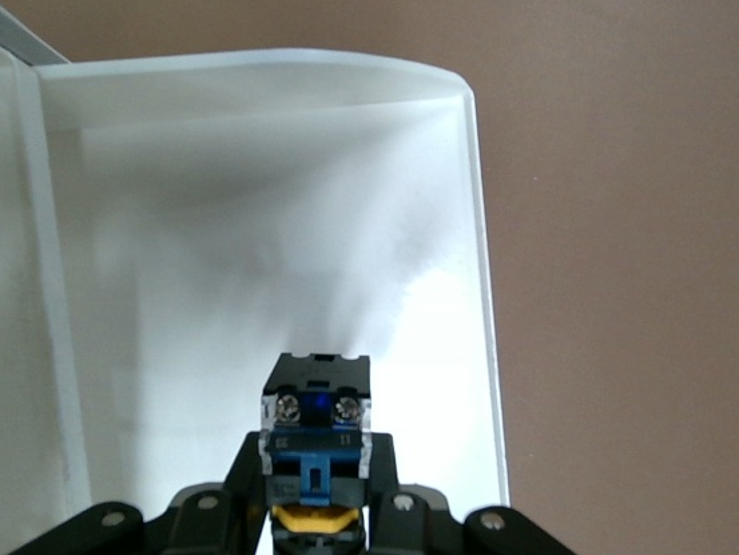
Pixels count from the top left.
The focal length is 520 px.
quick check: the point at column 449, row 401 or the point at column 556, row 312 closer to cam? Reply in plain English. The point at column 449, row 401 is in front.
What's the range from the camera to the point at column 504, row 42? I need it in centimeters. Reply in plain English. Approximately 33.8 centimeters.
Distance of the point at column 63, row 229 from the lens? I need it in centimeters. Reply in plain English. That's 24.8 centimeters.
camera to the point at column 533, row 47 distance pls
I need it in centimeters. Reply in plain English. I'd say 33.9 centimeters.
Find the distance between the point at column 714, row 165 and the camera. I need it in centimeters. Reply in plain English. It's about 34.8 centimeters away.
